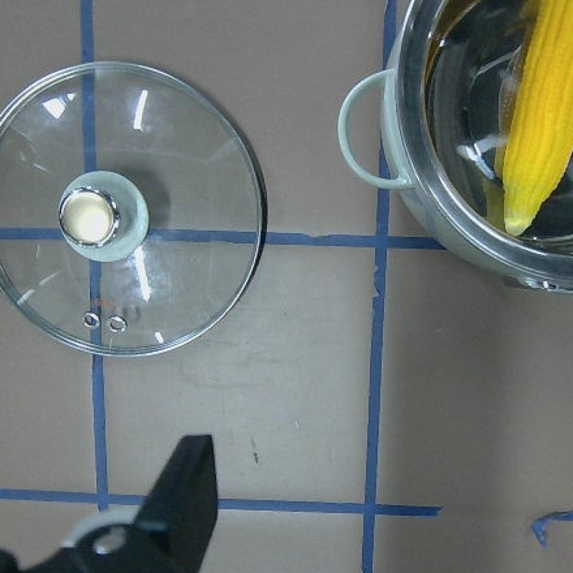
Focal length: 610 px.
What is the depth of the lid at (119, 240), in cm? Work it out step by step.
Physical size ≈ 23.7 cm
Edge pixels: (119, 63), (119, 354)
Size in the image = 354 - 63 = 291 px
Distance = focal length × physical size / size in the image = 610 × 23.7 / 291 = 49.7 cm
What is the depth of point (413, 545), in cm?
54.3
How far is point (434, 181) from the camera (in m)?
0.36
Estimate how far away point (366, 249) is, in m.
0.50
